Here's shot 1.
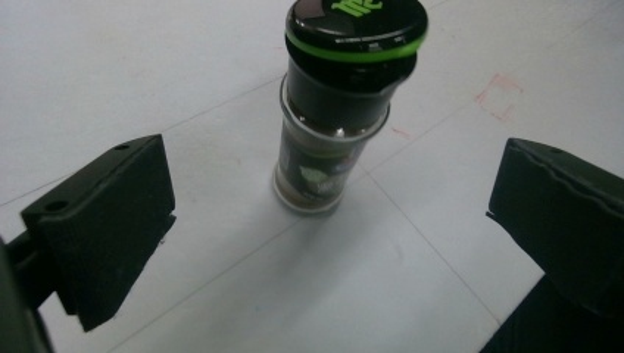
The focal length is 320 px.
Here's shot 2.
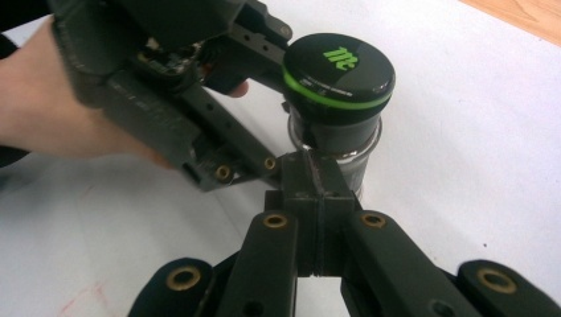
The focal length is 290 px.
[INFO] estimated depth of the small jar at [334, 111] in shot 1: 102 mm
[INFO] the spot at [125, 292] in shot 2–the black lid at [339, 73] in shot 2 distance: 180 mm
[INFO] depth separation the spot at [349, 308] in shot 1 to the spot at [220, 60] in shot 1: 63 mm
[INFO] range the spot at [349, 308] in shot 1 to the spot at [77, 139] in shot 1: 178 mm
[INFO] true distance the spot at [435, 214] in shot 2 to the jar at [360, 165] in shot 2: 97 mm
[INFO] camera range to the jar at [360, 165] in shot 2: 115 mm
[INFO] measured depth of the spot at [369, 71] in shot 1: 87 mm
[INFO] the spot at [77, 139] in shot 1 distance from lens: 182 mm
